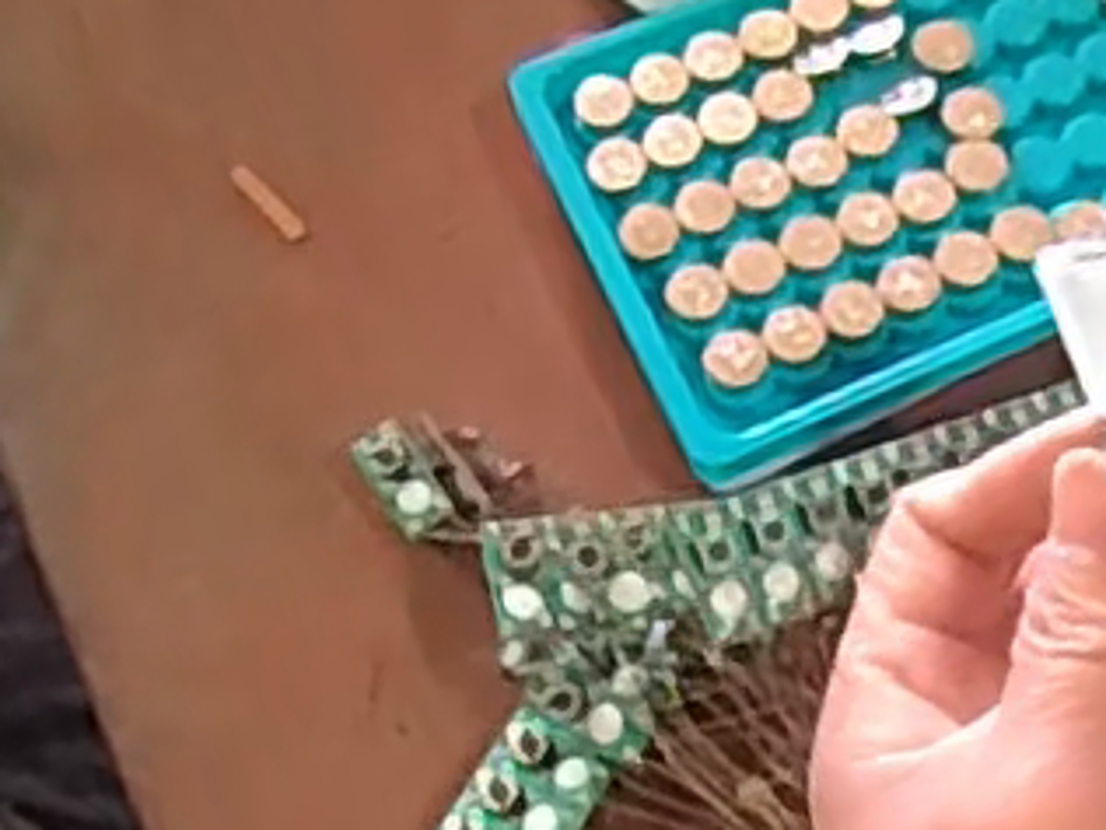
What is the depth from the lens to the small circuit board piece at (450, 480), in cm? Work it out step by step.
Edges: (357, 473), (529, 473)
Real size across the line of sight ≈ 3.2 cm
Apparent size = 529 - 357 = 172 px
Focal length ≈ 2050 px
Distance from the camera = focal length · real size / apparent size = 2050 · 3.2 / 172 = 38.1 cm
